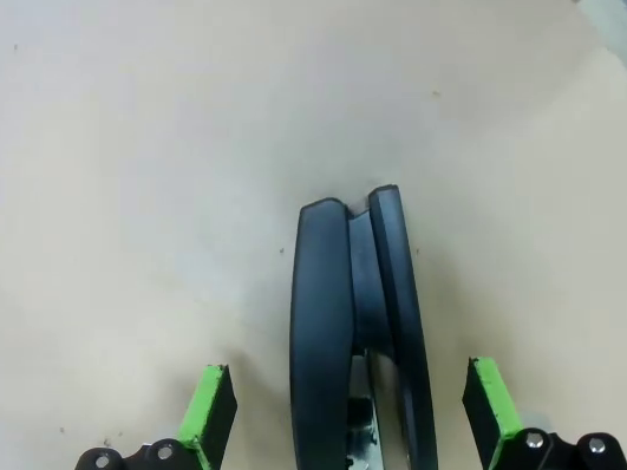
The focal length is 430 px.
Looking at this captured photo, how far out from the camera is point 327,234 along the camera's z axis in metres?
0.133

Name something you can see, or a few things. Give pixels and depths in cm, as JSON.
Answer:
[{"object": "black stapler", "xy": [351, 346], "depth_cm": 13.5}]

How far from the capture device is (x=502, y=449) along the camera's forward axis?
9.1 cm

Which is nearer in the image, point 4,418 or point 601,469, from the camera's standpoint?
point 601,469

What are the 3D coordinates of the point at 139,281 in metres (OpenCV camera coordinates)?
(-0.072, 0.019, 0.164)

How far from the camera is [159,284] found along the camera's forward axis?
0.539ft

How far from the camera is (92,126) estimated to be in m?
0.163

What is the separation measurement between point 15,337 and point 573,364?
0.265 m

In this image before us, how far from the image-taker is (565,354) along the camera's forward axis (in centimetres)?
16.4

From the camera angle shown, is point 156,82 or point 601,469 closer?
point 601,469

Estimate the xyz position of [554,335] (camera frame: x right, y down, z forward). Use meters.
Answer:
(0.107, 0.044, 0.164)

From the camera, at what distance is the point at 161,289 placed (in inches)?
6.47

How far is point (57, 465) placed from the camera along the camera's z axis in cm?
16.7

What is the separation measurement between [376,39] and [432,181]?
0.208 feet

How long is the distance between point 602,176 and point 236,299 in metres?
0.172

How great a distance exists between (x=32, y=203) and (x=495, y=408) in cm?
19.9

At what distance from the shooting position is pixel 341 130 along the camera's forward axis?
16.3cm
